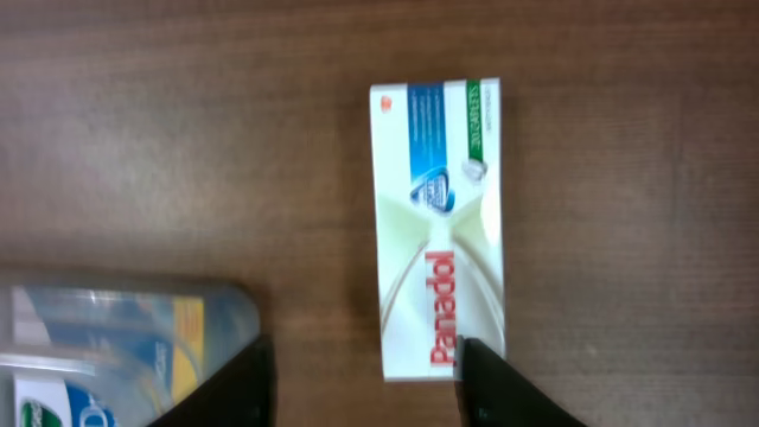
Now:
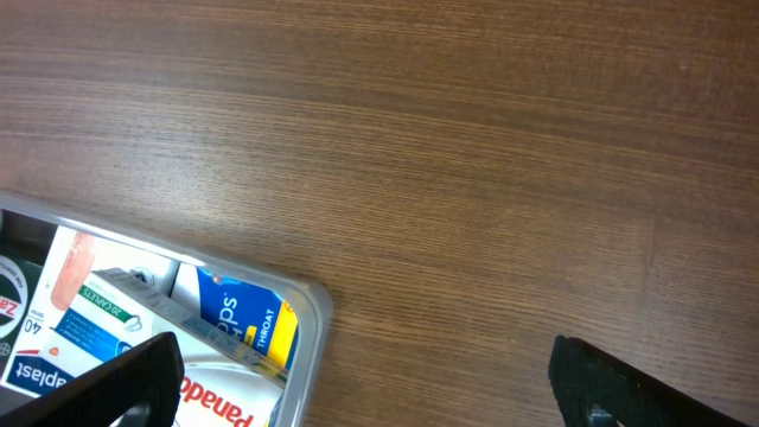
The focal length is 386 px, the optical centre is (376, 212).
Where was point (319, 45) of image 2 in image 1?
out of view
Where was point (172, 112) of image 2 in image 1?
out of view
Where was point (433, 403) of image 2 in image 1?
[419, 401]
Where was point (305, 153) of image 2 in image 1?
[165, 105]
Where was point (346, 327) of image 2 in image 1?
[285, 335]
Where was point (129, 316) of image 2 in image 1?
out of view
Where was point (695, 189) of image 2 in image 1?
[736, 33]
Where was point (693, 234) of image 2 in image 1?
[736, 102]
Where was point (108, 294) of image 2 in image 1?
out of view
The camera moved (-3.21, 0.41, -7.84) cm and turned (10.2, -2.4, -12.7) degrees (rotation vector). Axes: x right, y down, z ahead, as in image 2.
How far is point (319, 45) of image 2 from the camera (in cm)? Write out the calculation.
Match in image 1: out of view, so can't triangulate
Depth ~ 27.9 cm
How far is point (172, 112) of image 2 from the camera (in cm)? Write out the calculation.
Match in image 1: out of view, so can't triangulate
Depth ~ 28.2 cm
